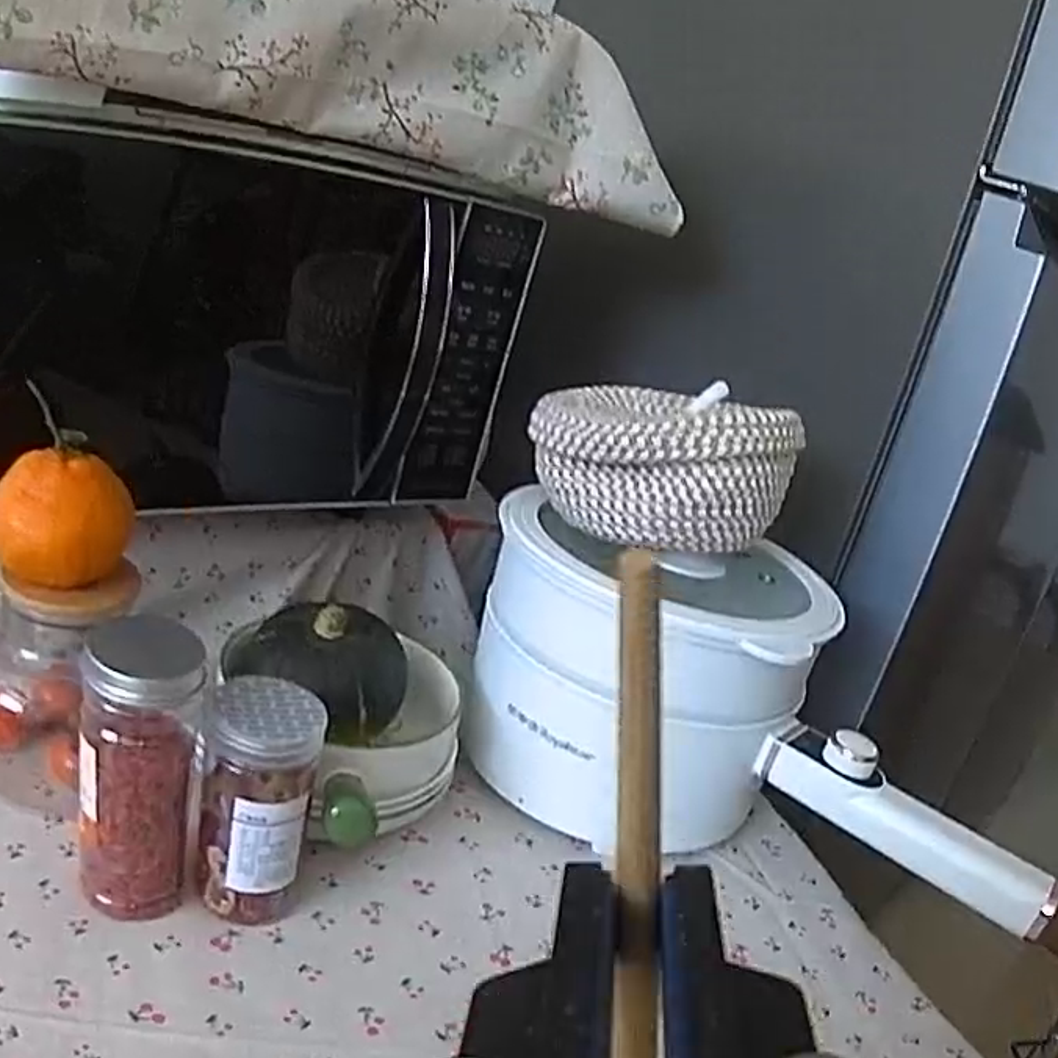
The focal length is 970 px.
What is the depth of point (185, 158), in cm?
46.4
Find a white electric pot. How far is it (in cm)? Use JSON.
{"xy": [741, 625], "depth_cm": 54.8}
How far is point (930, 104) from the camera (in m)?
0.648
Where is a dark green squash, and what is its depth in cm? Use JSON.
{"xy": [332, 647], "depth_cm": 53.3}
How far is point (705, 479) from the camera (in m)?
0.555
